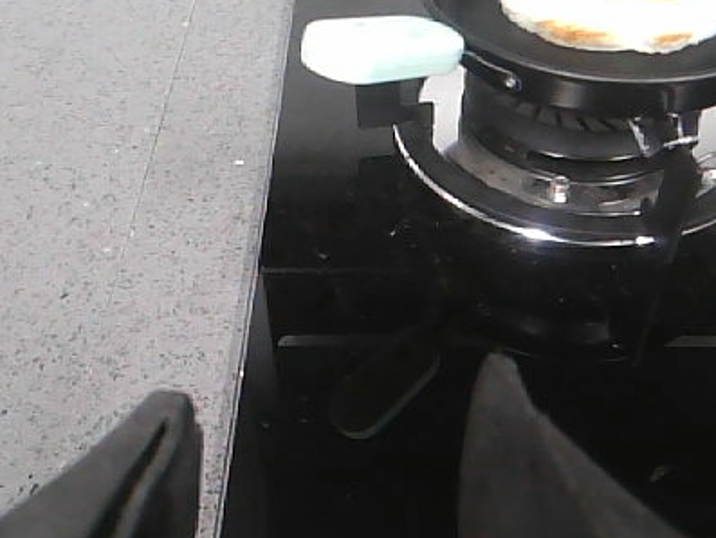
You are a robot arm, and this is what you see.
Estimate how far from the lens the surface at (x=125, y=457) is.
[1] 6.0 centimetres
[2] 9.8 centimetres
2
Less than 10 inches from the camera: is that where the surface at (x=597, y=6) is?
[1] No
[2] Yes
1
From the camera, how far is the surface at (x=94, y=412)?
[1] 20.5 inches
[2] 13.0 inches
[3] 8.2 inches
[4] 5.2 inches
2
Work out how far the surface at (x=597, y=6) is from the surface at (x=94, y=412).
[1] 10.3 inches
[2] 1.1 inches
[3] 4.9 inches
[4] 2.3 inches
1
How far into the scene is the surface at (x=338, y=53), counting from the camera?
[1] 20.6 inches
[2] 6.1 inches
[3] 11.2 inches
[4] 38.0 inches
3
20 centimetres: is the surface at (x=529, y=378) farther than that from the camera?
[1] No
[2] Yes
2
